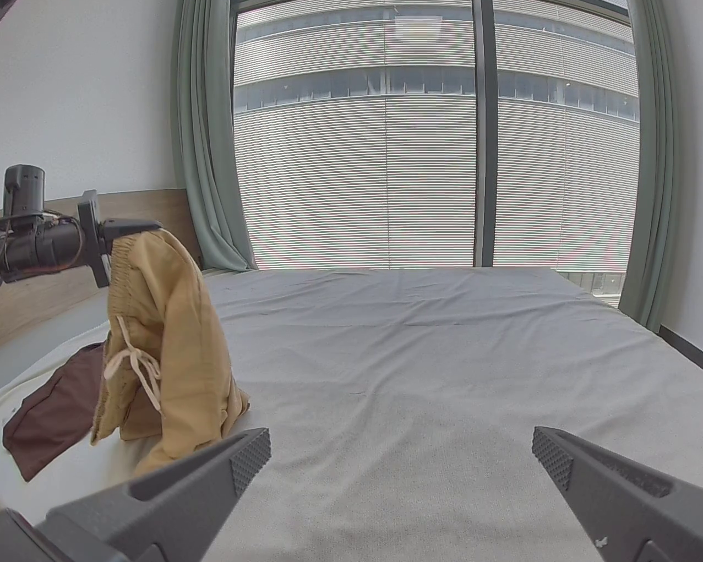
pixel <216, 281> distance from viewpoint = 137 cm.
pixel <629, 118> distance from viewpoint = 101 cm.
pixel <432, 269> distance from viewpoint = 137 cm.
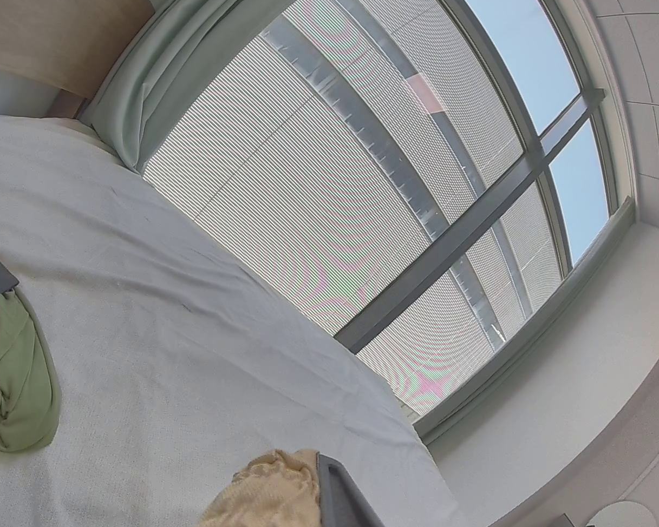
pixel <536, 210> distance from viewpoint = 165 cm.
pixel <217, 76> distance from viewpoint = 95 cm.
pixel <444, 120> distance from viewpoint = 135 cm.
